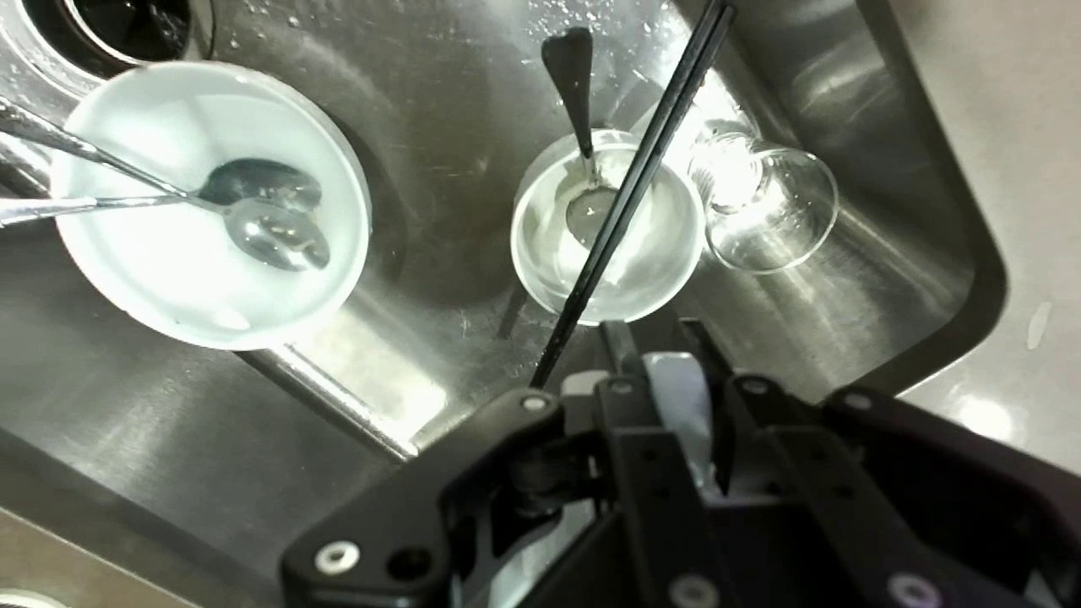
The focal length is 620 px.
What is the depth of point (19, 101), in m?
0.367
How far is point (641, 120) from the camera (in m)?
0.395
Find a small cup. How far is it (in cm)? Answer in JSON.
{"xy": [767, 184], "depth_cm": 40.8}
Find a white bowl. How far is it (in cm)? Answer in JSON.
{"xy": [186, 115], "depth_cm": 33.3}
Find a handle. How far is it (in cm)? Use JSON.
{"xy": [564, 49], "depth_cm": 24.1}
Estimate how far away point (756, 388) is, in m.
0.127
